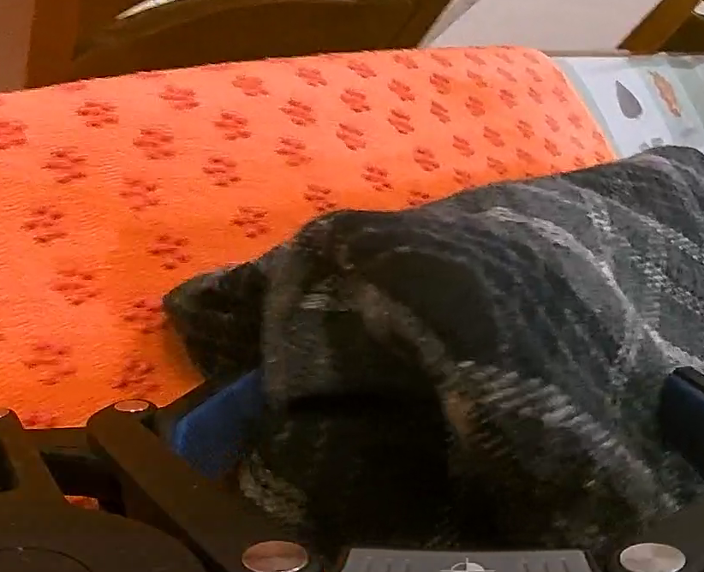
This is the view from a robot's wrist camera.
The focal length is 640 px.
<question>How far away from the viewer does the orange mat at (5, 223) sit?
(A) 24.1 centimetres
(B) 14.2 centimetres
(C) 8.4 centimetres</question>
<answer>B</answer>
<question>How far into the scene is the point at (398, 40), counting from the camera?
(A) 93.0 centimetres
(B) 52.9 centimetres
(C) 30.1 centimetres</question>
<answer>B</answer>
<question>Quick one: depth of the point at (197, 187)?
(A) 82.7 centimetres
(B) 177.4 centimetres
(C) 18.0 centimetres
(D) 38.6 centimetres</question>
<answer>C</answer>
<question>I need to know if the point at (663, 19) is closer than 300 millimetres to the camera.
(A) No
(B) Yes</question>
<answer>A</answer>
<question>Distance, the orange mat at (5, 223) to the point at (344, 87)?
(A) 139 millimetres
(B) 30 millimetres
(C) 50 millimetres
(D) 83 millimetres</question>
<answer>A</answer>
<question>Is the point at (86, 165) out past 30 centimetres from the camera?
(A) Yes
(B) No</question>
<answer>B</answer>
